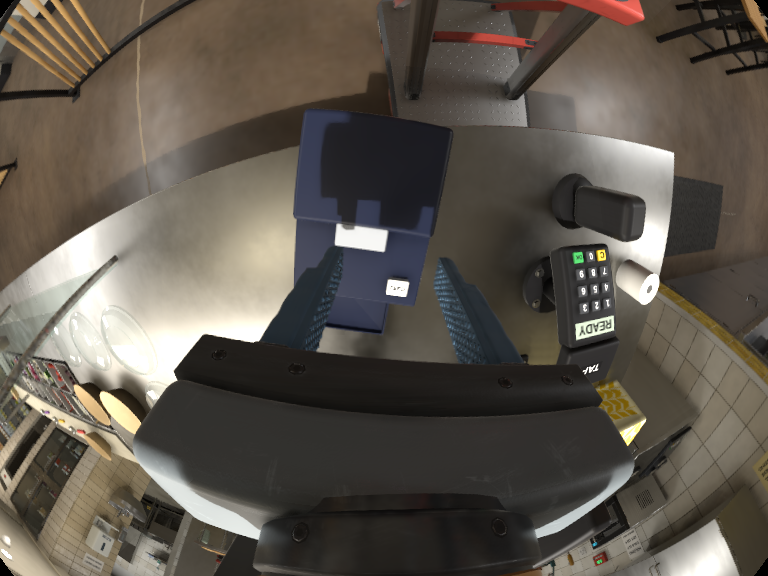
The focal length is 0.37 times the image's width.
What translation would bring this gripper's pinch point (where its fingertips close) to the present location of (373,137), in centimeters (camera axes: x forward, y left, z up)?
(1.9, 1.4, 11.8)

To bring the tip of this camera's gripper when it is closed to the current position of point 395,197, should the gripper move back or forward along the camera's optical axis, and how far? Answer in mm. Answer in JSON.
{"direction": "forward", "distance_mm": 43}

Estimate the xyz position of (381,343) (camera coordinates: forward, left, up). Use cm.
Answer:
(45.8, 0.4, -9.1)

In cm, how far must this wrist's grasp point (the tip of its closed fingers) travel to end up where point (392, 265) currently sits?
9.0

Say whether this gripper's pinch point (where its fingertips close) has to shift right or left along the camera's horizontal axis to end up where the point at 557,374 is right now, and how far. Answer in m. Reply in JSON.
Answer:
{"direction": "right", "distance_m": 0.052}

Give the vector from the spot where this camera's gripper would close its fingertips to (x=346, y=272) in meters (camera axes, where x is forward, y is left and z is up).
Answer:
(0.093, 0.044, 0.001)

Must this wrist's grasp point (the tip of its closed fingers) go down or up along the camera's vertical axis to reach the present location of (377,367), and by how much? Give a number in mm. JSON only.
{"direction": "down", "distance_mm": 38}

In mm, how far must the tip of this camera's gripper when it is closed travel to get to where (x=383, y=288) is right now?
103

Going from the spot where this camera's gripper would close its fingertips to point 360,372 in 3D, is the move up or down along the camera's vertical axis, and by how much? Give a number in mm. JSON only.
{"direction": "down", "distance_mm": 38}

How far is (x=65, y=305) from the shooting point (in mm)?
248

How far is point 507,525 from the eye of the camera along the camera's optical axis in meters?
0.032

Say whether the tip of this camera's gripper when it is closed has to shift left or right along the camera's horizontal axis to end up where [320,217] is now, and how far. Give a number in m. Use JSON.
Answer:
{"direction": "left", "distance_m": 0.064}

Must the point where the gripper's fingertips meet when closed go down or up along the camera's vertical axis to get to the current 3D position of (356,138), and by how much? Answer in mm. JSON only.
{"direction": "up", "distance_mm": 117}

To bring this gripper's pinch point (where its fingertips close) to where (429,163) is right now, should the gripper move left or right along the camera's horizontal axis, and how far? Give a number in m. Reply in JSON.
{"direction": "right", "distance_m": 0.037}

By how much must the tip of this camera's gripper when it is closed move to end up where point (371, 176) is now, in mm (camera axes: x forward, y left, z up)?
(34, 16, 85)

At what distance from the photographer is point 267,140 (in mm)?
1057

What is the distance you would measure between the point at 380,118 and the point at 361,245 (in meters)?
0.122

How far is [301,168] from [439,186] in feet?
0.421

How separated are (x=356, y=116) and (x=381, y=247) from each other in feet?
0.415

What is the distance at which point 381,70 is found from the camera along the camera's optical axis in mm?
938
